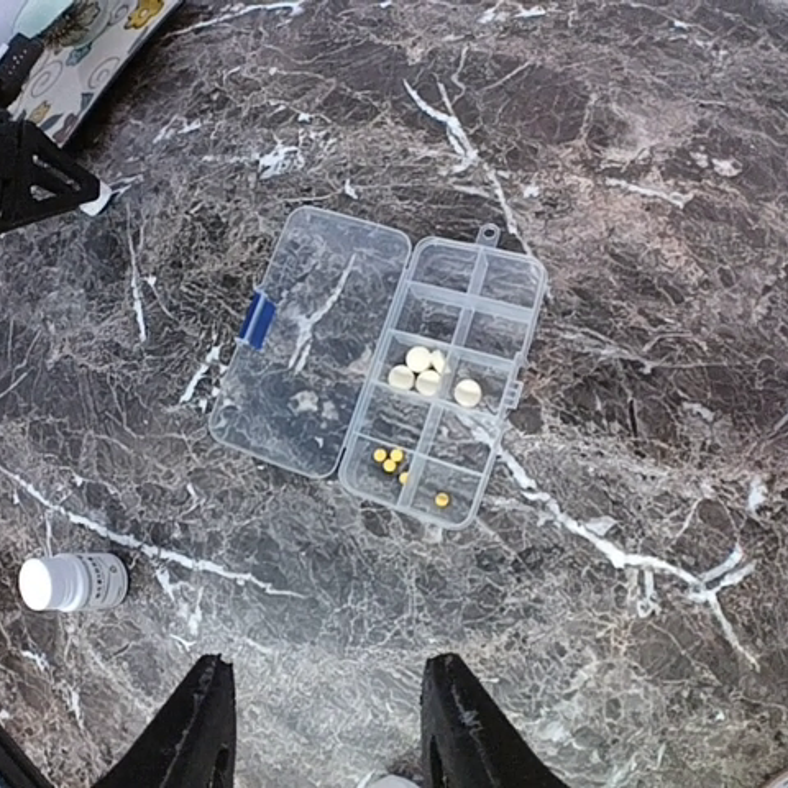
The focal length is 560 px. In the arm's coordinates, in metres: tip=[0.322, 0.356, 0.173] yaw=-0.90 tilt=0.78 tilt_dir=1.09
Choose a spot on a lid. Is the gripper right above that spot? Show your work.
Lid: pixel (306, 345)
Spot straight below the gripper: (464, 592)
Gap right in the picture ≈ -0.078 m
Gap up in the picture ≈ 0.126 m
Picture right, in the arm's axes = (cos(yaw), sin(yaw)) = (cos(-0.90), sin(-0.90)) = (0.622, -0.783)
Picture up, in the arm's axes = (-sin(yaw), cos(yaw)) = (0.783, 0.622)
Move = gap right · picture right + gap up · picture up = -0.078 · (0.622, -0.783) + 0.126 · (0.783, 0.622) = (0.050, 0.139) m
Goal = tip + move = (0.322, 0.356) + (0.050, 0.139) = (0.372, 0.495) m
Length of the move = √(0.050² + 0.139²) = 0.148 m
Lined up (within 0.02 m)? 0.148 ≥ 0.02, so no
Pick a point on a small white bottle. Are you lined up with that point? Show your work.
Small white bottle: pixel (73, 581)
Spot straight below the gripper: (464, 592)
Gap right in the picture ≈ -0.197 m
Gap up in the picture ≈ -0.002 m
Picture right, in the arm's axes = (cos(yaw), sin(yaw)) = (cos(-0.90), sin(-0.90)) = (0.622, -0.783)
Picture up, in the arm's axes = (-sin(yaw), cos(yaw)) = (0.783, 0.622)
Move = gap right · picture right + gap up · picture up = -0.197 · (0.622, -0.783) + (-0.002) · (0.783, 0.622) = (-0.124, 0.153) m
Goal = tip + move = (0.322, 0.356) + (-0.124, 0.153) = (0.198, 0.509) m
Length of the move = √((-0.124)² + 0.153²) = 0.197 m
Lined up (within 0.02 m)? 0.197 ≥ 0.02, so no
